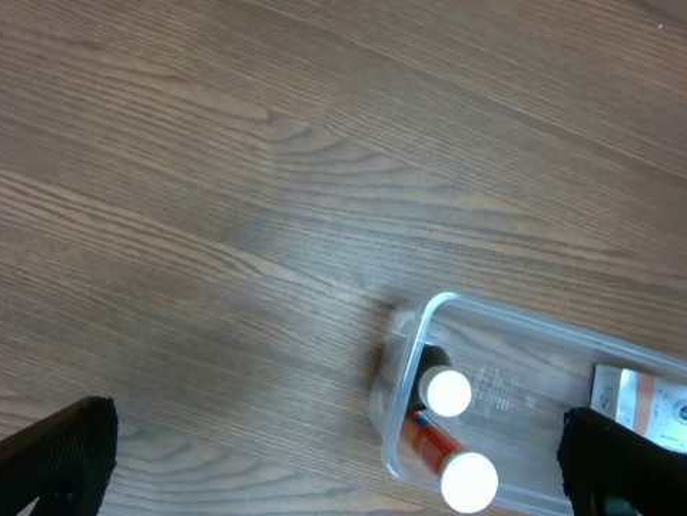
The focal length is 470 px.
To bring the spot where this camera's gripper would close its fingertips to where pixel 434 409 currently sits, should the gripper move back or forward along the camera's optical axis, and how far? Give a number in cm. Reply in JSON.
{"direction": "forward", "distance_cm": 20.2}

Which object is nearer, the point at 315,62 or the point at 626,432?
the point at 626,432

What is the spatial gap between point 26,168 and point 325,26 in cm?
27.7

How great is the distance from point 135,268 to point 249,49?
211 millimetres

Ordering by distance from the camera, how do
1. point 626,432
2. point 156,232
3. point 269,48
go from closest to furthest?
point 626,432
point 156,232
point 269,48

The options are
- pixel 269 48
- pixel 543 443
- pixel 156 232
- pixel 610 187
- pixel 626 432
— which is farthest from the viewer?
pixel 610 187

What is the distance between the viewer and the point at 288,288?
0.395 m

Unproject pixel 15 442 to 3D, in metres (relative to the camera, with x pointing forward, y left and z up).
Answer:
(0.070, 0.051, -0.028)

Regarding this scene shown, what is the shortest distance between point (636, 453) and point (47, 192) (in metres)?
0.413

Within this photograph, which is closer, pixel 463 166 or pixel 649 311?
pixel 463 166

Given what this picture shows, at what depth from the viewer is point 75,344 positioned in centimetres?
36.1

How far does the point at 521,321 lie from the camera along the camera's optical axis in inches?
17.10

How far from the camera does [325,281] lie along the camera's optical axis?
40.2 cm

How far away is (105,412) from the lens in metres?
0.091

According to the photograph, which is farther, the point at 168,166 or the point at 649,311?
the point at 649,311

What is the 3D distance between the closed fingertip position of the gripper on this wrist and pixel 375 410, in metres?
0.325

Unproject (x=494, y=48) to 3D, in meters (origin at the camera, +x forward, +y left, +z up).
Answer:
(0.446, -0.145, 0.201)

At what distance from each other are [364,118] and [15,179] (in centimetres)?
29.1

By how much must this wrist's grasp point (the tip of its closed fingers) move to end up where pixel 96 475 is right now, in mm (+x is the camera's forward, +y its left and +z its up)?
(-7, 45, -8)

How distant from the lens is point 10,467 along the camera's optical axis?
0.213ft

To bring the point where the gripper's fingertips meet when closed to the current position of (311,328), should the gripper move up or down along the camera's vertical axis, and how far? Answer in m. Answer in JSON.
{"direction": "down", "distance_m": 0.026}

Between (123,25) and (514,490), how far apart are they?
20.94 inches

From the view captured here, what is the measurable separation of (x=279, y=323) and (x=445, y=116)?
0.791 ft

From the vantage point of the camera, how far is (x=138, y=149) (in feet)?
1.244

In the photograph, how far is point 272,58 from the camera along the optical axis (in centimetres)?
40.5

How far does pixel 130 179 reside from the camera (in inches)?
14.83

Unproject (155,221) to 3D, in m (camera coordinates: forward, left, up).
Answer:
(0.378, 0.154, 0.030)
